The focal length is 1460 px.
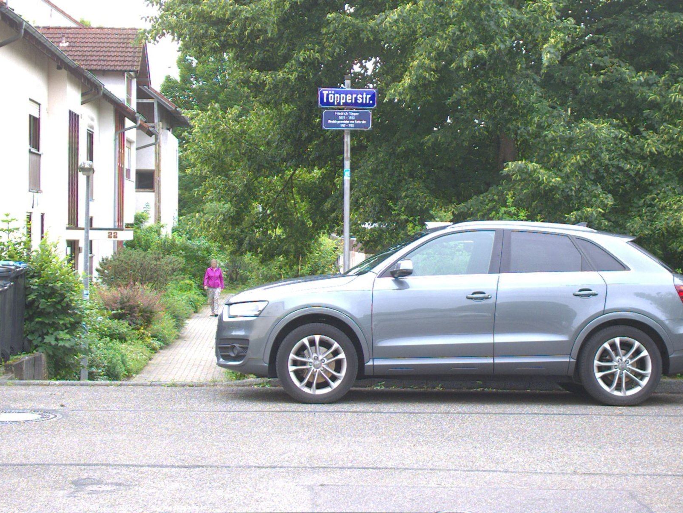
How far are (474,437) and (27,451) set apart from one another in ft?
10.4

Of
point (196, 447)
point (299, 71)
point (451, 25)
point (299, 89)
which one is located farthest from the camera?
point (299, 89)

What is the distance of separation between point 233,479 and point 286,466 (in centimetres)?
54

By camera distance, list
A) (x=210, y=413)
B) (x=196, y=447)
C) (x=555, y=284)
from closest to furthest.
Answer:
(x=196, y=447)
(x=210, y=413)
(x=555, y=284)

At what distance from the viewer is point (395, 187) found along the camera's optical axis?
18114 millimetres

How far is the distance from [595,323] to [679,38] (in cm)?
684

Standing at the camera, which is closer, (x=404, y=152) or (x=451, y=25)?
(x=451, y=25)

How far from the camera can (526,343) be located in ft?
40.6

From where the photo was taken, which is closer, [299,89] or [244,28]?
[244,28]

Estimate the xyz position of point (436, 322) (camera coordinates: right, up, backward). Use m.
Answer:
(0.80, -0.56, -12.41)

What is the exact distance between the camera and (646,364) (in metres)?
12.4

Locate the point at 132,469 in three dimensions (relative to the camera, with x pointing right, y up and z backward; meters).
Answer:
(-1.29, -1.30, -9.02)

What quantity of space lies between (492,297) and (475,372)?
2.10ft

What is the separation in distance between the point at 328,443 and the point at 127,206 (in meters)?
40.6

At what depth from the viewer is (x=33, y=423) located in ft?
36.4

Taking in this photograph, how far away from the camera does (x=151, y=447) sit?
9812mm

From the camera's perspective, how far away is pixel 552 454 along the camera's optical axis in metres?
9.77

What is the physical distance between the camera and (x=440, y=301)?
1239cm

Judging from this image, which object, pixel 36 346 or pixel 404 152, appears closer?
pixel 36 346

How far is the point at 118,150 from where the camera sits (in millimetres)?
49881

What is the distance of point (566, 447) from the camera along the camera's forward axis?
10.1m

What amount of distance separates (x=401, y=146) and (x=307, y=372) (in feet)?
21.5

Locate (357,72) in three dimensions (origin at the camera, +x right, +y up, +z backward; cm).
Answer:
(19, 210, -1678)
